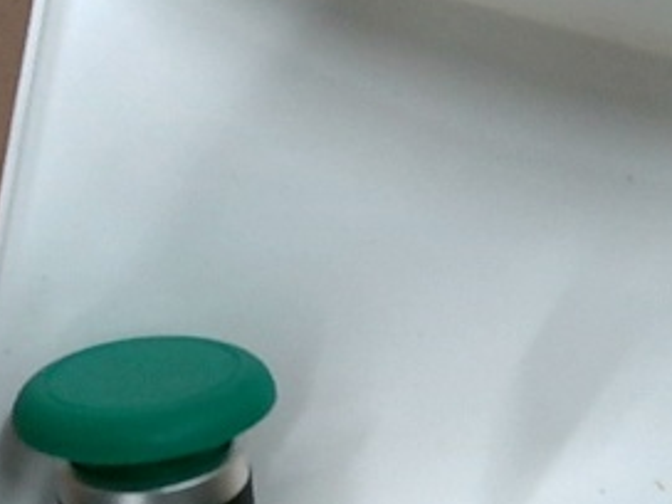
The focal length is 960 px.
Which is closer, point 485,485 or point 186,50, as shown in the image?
point 186,50

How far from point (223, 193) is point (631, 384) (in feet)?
0.30

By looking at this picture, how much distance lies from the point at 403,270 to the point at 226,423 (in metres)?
0.05

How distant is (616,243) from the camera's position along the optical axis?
0.19m

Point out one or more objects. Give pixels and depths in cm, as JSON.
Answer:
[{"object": "green-capped button", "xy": [144, 401], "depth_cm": 14.3}]

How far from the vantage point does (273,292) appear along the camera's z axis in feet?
0.56

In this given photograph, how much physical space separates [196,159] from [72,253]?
26 mm

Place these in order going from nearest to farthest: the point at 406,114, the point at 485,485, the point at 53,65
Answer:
the point at 53,65 < the point at 406,114 < the point at 485,485

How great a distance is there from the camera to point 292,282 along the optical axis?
6.73 inches

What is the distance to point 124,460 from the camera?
0.457 ft

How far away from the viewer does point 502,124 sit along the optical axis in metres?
0.18

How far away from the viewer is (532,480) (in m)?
0.20

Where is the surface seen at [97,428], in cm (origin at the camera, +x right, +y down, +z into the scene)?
(-3.6, 2.6, 14.0)

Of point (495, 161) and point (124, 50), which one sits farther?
point (495, 161)

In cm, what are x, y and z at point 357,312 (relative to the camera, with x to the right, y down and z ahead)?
(0.4, 1.1, 17.6)

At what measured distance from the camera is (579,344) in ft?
0.63

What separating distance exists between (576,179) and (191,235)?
7.4 cm

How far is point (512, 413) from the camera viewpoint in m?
0.19
